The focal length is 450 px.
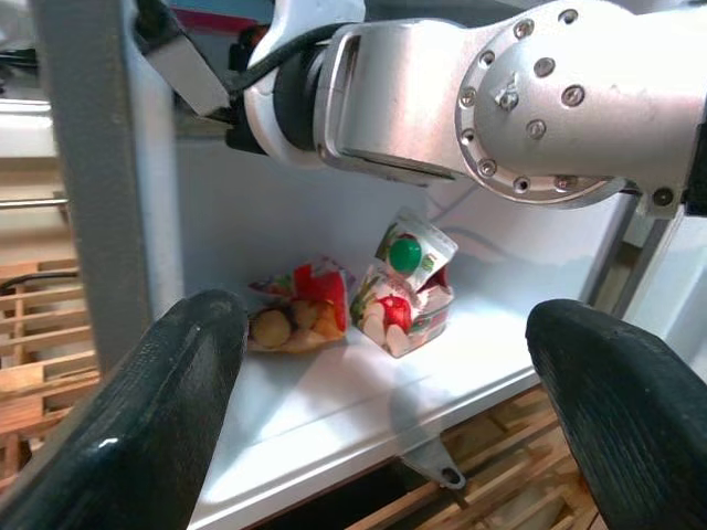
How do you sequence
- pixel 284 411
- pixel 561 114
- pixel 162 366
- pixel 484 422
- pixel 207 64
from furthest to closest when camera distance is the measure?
pixel 484 422
pixel 284 411
pixel 207 64
pixel 561 114
pixel 162 366

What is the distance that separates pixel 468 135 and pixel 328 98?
0.184ft

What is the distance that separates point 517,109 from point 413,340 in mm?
281

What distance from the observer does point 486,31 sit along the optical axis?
131 millimetres

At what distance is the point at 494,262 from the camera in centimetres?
46.8

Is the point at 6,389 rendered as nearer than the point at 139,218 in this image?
No

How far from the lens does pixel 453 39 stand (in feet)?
0.45

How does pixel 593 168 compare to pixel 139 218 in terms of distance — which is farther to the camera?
pixel 139 218

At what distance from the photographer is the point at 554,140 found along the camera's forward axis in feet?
0.41

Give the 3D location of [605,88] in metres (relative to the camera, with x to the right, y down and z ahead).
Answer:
(0.063, -0.045, 0.114)

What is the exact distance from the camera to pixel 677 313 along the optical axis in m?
0.34

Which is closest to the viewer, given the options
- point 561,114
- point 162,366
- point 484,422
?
point 162,366

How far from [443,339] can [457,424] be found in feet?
0.25

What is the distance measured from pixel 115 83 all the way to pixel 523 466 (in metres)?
0.39

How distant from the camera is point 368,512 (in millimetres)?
319

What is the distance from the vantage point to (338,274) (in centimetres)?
36.3

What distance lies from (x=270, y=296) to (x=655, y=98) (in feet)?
1.07

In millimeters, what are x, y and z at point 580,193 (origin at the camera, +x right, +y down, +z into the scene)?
(64, -20, 129)

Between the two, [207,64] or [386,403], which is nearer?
[207,64]

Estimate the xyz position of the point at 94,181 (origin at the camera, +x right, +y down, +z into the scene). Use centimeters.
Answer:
(-8.7, -2.7, 14.7)

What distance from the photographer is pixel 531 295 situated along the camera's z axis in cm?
43.8

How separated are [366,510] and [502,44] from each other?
0.31m

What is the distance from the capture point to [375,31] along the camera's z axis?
14.9 cm
